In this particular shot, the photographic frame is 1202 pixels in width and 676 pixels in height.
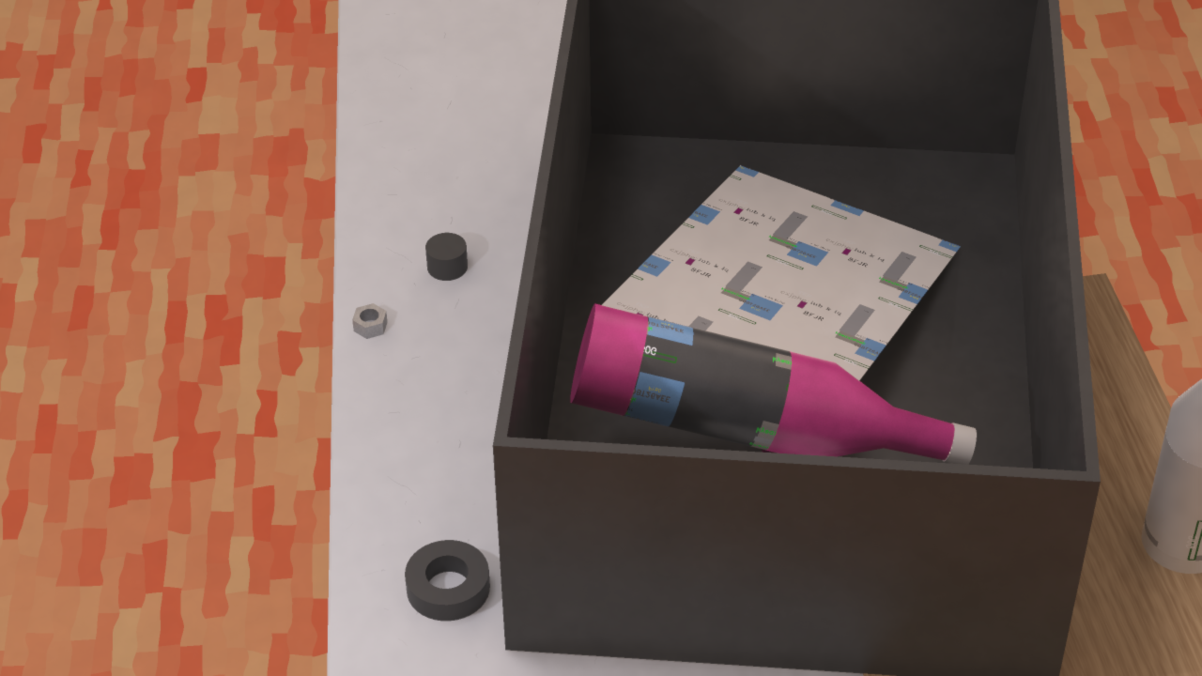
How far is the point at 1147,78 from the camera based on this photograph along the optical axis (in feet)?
11.183

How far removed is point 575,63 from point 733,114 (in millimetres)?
227

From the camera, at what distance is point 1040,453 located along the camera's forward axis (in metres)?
1.774

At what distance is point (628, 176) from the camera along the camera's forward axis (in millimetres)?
2068

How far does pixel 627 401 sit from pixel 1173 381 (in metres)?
1.455

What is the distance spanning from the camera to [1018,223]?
201.8cm

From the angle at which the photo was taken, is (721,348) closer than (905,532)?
No

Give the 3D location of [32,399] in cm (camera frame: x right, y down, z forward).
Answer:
(-72.7, 7.9, 296.0)

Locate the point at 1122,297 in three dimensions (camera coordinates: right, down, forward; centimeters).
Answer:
(69.3, -5.4, 307.7)

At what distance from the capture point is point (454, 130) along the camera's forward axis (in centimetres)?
212.2

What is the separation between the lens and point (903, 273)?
194.7 centimetres

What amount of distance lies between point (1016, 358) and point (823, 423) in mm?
273

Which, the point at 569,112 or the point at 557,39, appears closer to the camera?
the point at 569,112

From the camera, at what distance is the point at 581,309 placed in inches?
76.62

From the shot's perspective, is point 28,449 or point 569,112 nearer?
point 569,112

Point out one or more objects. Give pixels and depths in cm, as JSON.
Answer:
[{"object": "cap", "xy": [446, 256], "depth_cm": 196.4}]

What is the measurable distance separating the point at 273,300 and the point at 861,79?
125.3 centimetres

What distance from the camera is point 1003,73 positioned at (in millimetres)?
2023
